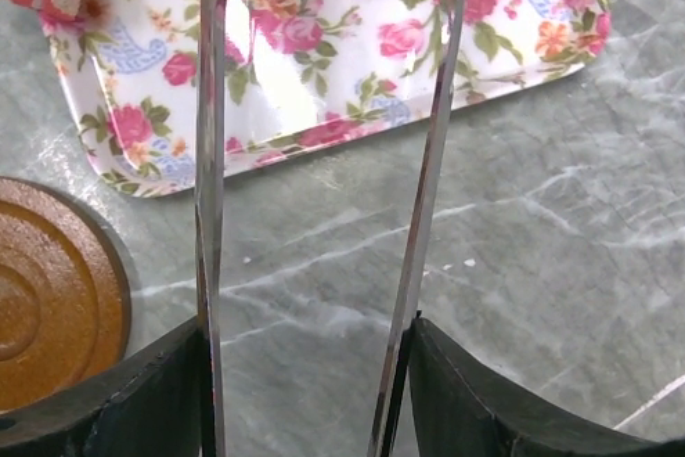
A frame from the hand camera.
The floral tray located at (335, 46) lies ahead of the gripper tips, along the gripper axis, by 5.0in.
